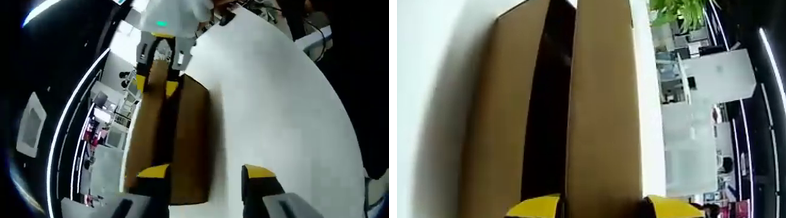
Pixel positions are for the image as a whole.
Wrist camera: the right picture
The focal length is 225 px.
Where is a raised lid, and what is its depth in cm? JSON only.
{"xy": [604, 146], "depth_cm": 12.0}
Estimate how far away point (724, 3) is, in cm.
461.9
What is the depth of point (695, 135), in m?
1.03
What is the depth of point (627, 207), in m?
0.10
